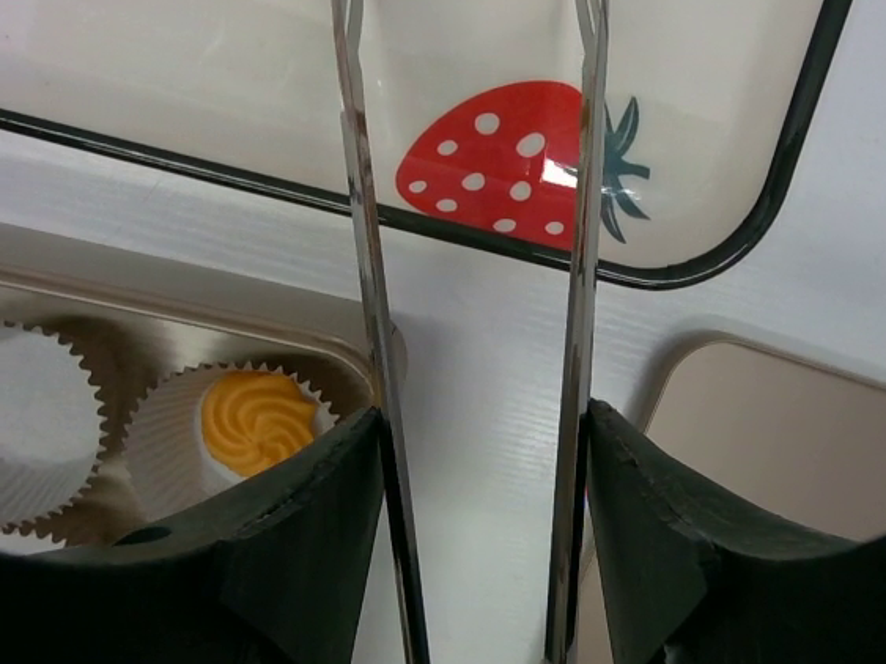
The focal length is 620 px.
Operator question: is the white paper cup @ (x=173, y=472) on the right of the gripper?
no
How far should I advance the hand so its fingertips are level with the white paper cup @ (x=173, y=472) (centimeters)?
I'd say 2.3 centimeters.
